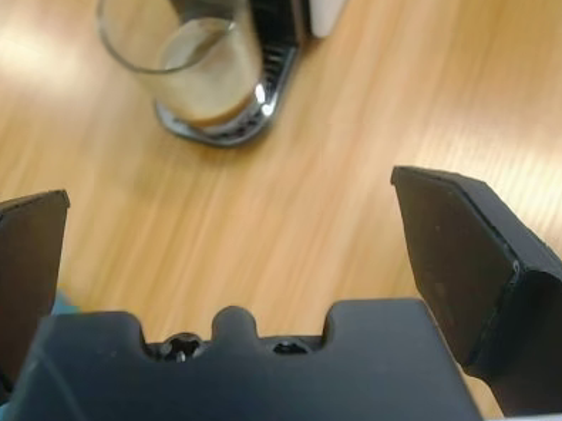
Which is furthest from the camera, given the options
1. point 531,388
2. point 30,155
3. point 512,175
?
point 30,155

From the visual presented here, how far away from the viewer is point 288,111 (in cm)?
28.6

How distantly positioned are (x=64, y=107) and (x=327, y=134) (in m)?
0.201

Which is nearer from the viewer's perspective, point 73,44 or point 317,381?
point 317,381

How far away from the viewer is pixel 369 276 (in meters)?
0.255

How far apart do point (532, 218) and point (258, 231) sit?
156 mm

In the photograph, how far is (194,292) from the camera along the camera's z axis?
0.267 m

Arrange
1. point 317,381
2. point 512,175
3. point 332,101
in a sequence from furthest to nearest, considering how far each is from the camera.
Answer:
1. point 332,101
2. point 512,175
3. point 317,381

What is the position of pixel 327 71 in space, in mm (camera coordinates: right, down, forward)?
(31, -93, 288)

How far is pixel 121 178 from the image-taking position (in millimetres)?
292

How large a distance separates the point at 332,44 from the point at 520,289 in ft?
0.810

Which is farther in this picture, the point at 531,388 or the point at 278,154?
the point at 278,154

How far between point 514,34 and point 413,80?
65 millimetres

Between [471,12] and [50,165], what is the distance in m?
0.308

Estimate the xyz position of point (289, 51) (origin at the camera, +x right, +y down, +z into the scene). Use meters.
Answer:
(0.005, -0.099, 0.268)

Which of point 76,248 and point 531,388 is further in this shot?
point 76,248

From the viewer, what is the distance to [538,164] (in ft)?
0.844

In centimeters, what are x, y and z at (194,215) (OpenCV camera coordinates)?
(-5.8, 0.3, 27.9)

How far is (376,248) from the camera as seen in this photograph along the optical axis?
0.848 ft

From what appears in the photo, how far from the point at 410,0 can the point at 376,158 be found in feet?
0.365

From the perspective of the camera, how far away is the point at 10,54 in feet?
1.084

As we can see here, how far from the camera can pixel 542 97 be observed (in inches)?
10.45

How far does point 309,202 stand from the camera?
0.887 feet
